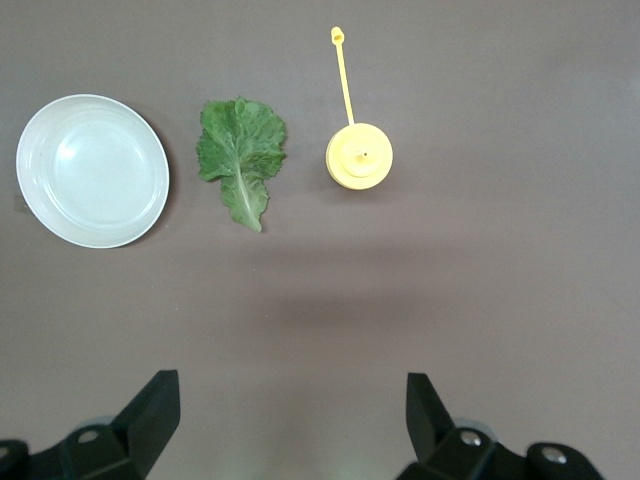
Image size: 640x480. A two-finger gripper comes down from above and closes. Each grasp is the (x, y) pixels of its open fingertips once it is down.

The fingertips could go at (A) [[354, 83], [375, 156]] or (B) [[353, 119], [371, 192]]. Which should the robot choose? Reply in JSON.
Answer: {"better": "B", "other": "finger_hits_object"}

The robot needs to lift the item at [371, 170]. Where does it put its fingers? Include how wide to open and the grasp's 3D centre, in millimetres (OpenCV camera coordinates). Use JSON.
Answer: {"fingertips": [[343, 117], [370, 196]], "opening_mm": 82, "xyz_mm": [35, -83, 382]}

